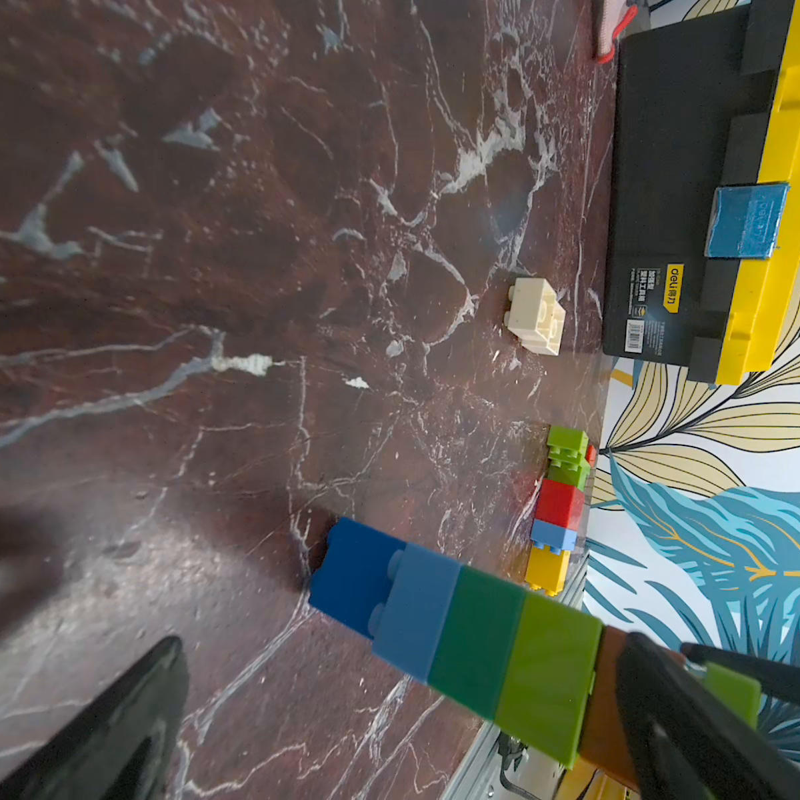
[request] If this image were shown on a transparent display and viewed from its back, is the tower to the right or left of the lime-green oblong brick at column 735, row 685?
[reply] right
[request] To crop away whatever lies beyond the tower, on the side opposite the lime-green oblong brick at column 735, row 685, which edge of the image would you trim, right or left?
[reply] left
